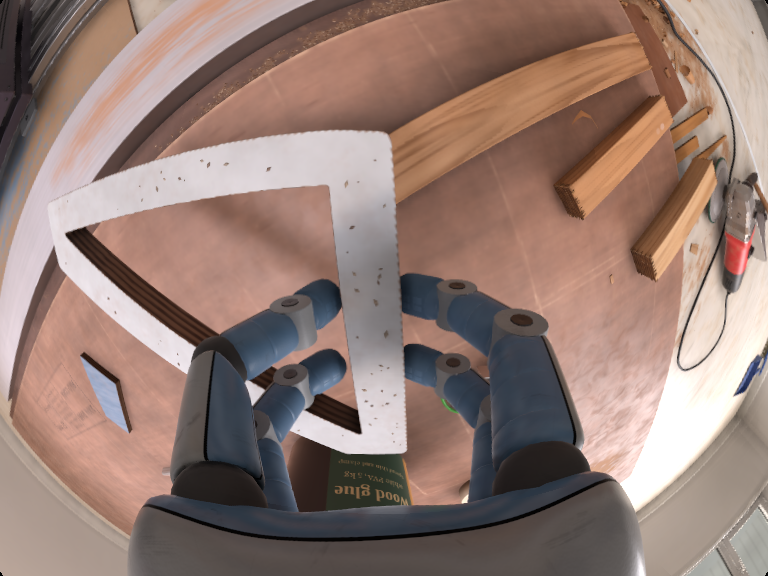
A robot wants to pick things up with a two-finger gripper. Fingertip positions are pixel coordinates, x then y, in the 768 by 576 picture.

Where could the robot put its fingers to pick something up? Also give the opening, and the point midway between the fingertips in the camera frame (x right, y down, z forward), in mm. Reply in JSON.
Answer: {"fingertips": [[622, 102], [638, 165]], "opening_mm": 73, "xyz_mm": [270, -168, 198]}

